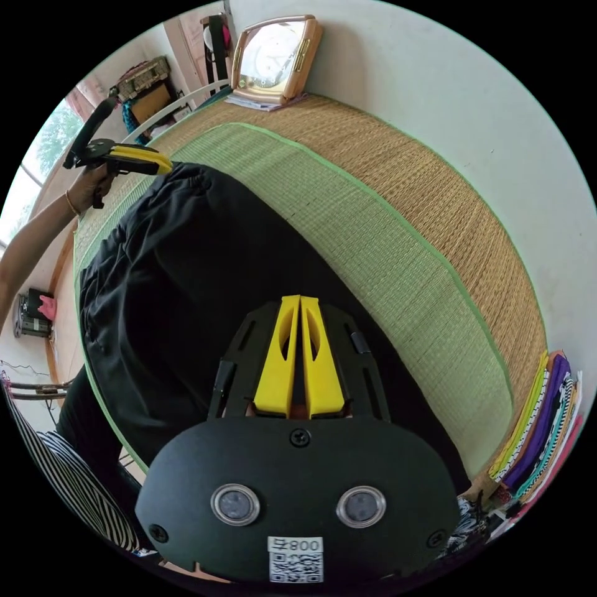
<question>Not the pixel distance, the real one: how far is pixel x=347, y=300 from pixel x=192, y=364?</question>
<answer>23.6 cm</answer>
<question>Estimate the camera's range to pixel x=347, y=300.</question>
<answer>22.0 cm</answer>
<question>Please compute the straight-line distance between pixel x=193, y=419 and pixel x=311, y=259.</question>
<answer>29.8 cm</answer>
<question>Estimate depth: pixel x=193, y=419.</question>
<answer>20.2 cm</answer>
